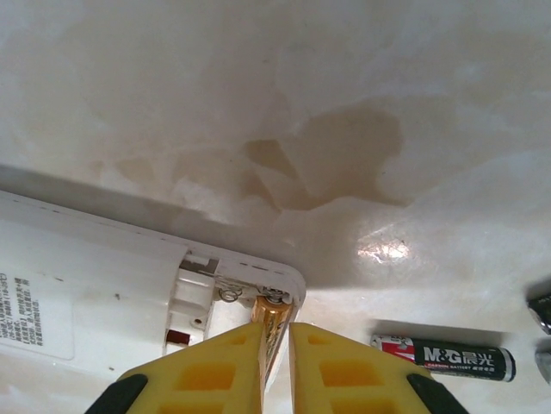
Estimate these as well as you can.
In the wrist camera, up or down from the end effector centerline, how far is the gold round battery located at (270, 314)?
0.006 meters up
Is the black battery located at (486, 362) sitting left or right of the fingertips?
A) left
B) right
B) right
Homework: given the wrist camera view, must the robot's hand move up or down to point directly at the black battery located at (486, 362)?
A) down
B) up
A) down
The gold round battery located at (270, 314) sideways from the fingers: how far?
0.002 meters to the left
